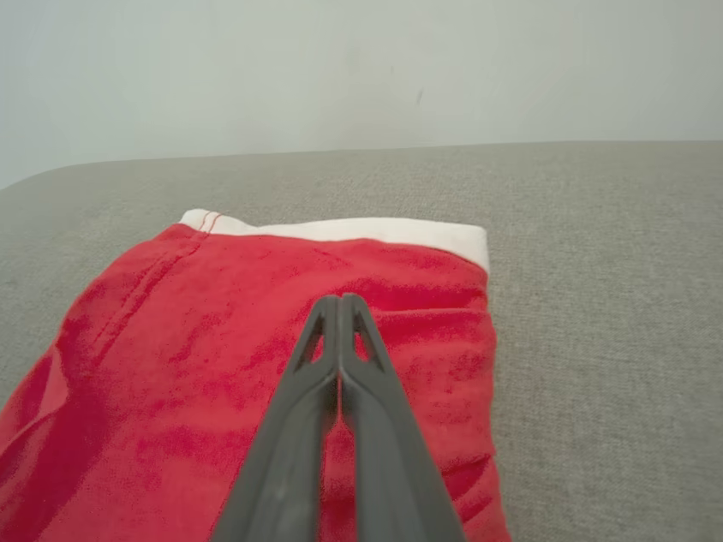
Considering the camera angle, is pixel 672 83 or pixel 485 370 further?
pixel 672 83

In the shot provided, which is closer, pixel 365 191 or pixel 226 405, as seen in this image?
pixel 226 405

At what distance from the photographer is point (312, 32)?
51.4 centimetres

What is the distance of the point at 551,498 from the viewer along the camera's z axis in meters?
0.14

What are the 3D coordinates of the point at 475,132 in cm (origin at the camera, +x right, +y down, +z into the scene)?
(14.4, -17.7, 53.6)

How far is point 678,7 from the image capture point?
401 mm

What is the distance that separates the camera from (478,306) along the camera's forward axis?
0.536 ft

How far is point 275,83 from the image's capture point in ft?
1.87

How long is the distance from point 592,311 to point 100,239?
1.072 ft

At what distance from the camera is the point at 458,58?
489mm

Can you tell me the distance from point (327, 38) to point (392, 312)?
18.83 inches

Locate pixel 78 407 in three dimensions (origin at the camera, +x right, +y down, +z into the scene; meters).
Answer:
(-0.098, 0.047, 0.142)

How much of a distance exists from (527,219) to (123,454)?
23.2 centimetres

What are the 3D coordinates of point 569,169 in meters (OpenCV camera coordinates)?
(0.149, -0.073, 0.304)

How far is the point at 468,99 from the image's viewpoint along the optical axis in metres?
0.51

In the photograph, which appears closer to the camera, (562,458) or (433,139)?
(562,458)

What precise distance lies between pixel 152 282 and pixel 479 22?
45.8 cm

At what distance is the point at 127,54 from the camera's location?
606mm

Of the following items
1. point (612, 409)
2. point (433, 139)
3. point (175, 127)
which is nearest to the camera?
point (612, 409)

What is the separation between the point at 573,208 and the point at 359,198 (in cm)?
13.9

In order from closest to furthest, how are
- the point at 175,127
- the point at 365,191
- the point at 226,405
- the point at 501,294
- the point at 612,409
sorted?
the point at 226,405 < the point at 612,409 < the point at 501,294 < the point at 365,191 < the point at 175,127

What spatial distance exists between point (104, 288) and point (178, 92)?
1.852 ft

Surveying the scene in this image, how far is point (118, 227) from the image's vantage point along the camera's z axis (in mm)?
320
